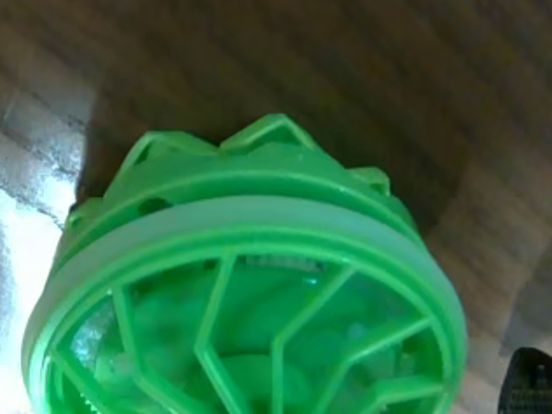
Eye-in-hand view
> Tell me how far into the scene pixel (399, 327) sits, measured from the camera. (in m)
0.065 m
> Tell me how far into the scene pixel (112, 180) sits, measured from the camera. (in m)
0.070 m
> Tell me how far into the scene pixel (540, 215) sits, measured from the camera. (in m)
0.091 m
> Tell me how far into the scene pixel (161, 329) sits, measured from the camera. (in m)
0.063 m
